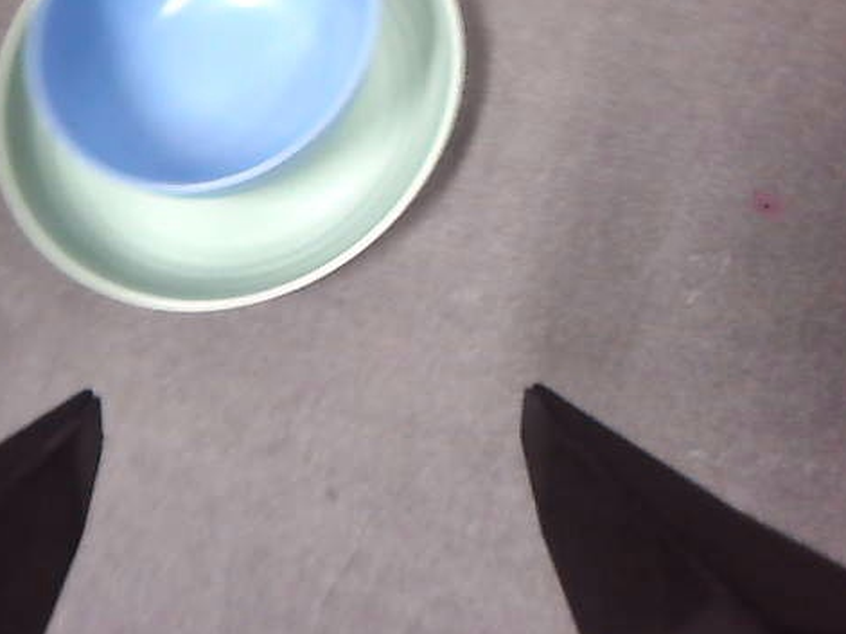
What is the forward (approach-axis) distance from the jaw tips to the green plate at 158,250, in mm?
Around 208 mm to go.
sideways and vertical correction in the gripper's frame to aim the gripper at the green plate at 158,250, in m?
You'd move 0.064 m to the left and 0.062 m down.
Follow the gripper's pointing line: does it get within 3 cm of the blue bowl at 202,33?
Nope
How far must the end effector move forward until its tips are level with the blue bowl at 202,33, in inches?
Roughly 10.8 in.
